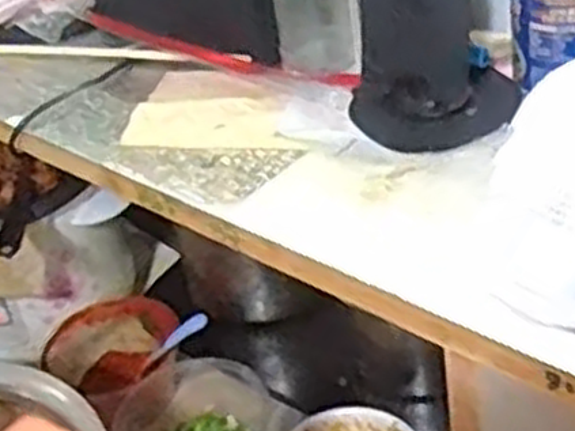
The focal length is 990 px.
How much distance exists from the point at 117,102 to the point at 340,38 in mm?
143

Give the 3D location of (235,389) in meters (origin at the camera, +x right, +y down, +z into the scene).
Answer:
(-0.043, 0.148, 0.874)

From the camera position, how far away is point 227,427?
80.6 centimetres

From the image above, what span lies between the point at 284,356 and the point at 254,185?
0.387 m

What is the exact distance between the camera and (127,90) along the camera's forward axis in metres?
0.610

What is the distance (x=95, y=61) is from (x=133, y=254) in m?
0.378

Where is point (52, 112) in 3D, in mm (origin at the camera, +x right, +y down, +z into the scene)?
(-138, -62, 590)

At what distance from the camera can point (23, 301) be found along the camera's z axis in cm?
85.3

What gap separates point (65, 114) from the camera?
0.591m

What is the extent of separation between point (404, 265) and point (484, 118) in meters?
0.122

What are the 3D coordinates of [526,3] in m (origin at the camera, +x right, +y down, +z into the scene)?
(0.124, -0.109, 0.495)

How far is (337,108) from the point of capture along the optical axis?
0.550 m

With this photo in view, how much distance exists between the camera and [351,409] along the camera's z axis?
0.749m

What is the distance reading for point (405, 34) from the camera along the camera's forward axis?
509mm

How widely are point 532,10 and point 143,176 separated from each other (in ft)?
0.724

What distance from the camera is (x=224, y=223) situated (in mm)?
494

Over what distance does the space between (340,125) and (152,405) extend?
1.257ft

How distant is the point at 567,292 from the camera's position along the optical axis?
1.288 ft
